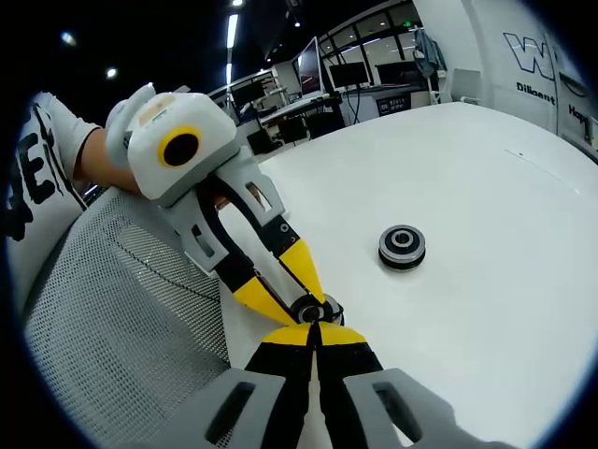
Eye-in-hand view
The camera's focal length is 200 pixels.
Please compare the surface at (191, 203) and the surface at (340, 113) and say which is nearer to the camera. surface at (191, 203)
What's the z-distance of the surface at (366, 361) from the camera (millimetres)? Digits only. 61
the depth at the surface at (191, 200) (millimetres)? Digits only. 123
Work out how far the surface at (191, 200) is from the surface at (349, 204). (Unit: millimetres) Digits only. 185
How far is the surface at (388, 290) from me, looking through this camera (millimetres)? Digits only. 144
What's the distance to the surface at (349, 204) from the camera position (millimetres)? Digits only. 247
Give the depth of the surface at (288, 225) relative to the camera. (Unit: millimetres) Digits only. 132
